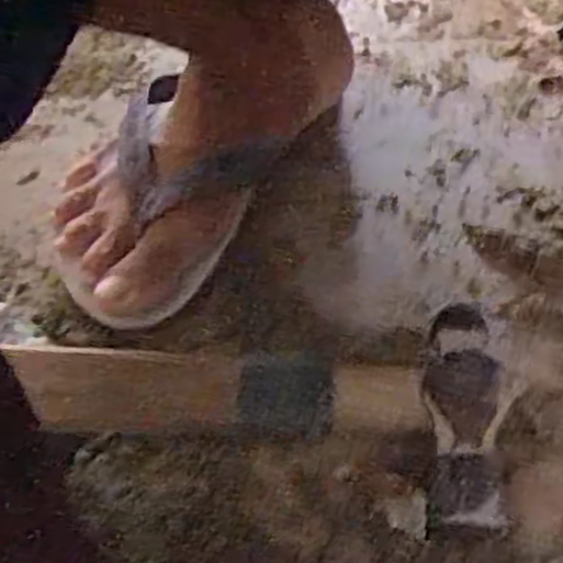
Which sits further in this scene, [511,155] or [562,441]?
[511,155]

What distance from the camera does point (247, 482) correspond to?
1.277 ft

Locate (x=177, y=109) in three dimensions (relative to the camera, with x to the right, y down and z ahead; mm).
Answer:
(-57, -94, 472)

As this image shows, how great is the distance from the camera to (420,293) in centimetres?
45.5

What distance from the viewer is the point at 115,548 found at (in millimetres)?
363

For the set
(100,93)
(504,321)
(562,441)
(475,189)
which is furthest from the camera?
(100,93)

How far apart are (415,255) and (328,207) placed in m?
0.057

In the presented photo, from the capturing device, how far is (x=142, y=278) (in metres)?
0.442

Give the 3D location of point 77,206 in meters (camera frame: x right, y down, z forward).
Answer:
(-0.112, -0.041, 0.475)

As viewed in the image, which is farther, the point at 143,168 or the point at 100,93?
the point at 100,93

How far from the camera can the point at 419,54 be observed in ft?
1.906

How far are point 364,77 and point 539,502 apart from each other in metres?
0.305

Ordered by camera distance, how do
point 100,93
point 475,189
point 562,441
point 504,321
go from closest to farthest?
point 562,441
point 504,321
point 475,189
point 100,93

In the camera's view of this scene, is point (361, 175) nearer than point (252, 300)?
No

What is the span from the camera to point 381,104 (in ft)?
1.795

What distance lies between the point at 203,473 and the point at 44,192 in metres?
0.213

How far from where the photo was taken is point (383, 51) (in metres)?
0.582

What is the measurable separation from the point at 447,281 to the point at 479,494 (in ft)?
0.467

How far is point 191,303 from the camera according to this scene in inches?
17.60

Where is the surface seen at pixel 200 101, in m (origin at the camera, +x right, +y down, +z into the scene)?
(-0.044, -0.098, 0.470)

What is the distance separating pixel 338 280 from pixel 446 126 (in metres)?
0.143

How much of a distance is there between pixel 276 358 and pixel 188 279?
0.065 m

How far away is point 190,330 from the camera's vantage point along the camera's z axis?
44.0 centimetres
